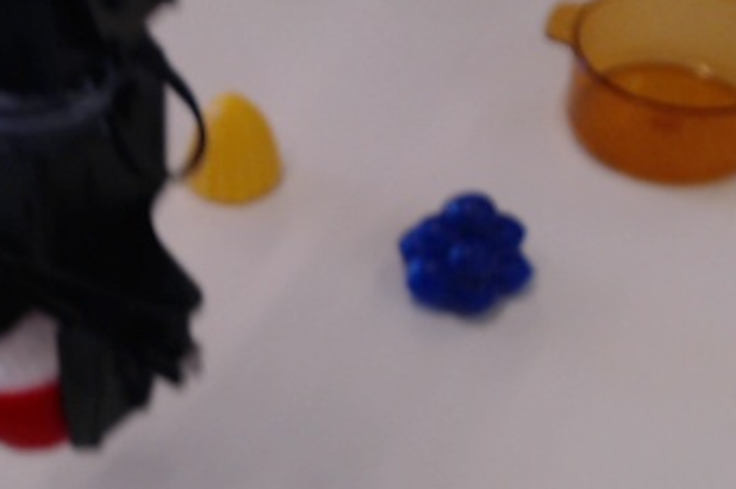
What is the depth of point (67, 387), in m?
0.348
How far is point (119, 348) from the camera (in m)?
0.337
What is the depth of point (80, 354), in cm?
33.5
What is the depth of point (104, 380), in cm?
33.8
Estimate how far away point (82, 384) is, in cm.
34.2
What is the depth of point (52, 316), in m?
0.352
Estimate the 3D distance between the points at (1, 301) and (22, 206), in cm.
6.1
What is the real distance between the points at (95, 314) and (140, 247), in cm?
2.1
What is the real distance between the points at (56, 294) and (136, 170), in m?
0.039
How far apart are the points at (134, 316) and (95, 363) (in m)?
0.016
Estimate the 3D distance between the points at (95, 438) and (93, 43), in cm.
11.4
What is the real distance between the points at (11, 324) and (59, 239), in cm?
6.6
